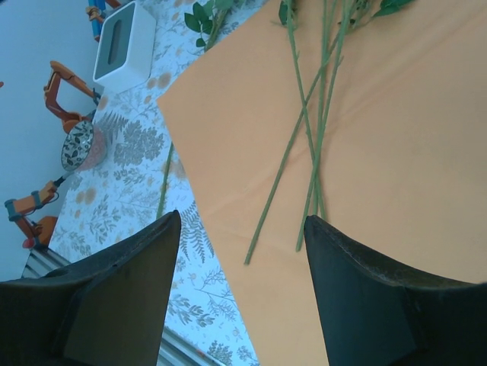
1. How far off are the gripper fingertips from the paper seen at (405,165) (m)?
0.274
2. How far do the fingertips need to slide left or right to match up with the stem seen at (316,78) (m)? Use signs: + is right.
+0.102
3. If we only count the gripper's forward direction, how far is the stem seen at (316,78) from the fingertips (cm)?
30.5
